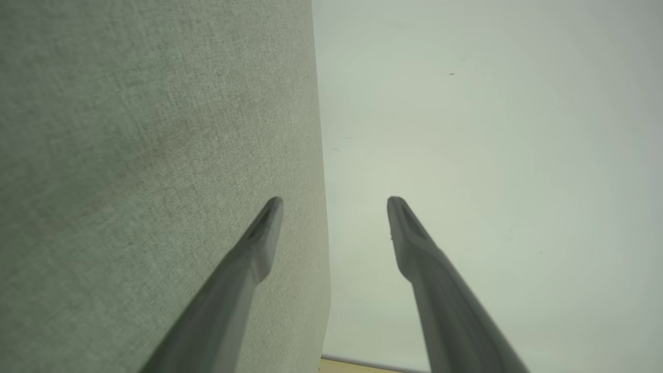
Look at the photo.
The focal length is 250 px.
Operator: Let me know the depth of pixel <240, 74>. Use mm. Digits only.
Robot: 176
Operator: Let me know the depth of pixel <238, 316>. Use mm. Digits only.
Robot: 68
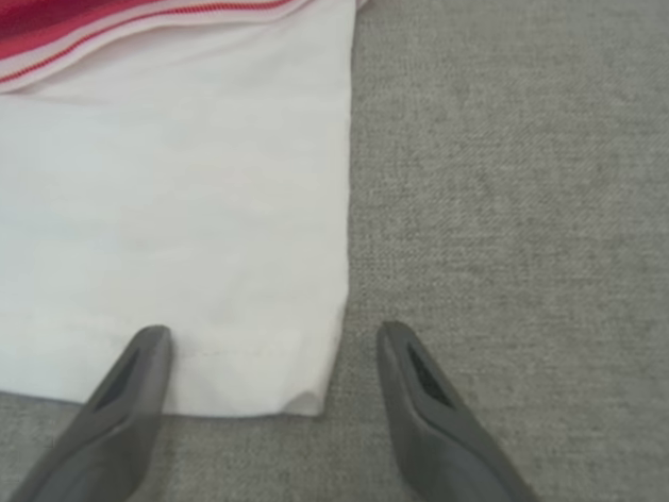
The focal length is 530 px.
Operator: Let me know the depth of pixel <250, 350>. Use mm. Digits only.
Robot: 105
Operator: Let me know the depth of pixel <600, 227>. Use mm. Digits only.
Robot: 113
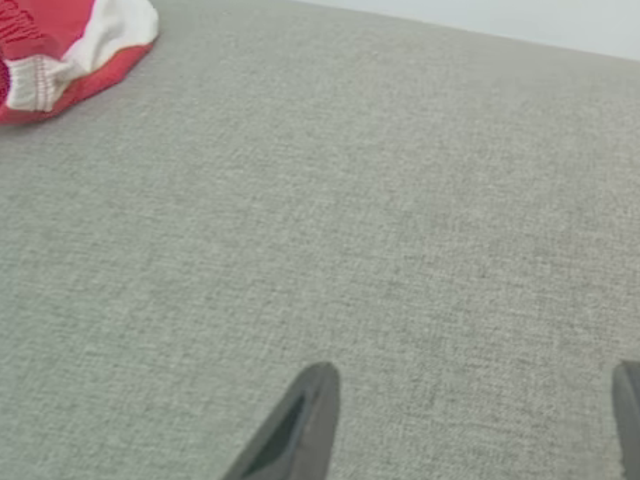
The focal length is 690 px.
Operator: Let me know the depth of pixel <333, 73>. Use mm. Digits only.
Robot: 364
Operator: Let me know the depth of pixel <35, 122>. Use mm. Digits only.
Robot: 317
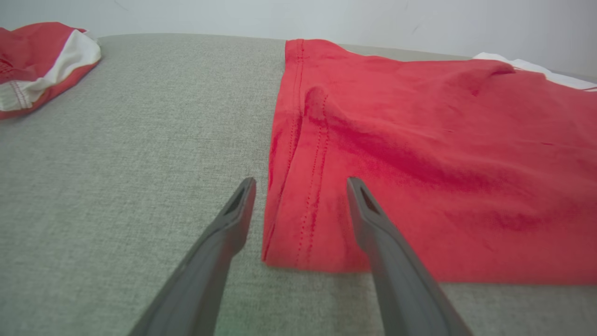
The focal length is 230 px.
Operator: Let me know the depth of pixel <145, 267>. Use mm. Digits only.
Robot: 104
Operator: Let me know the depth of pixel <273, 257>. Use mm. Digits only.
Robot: 107
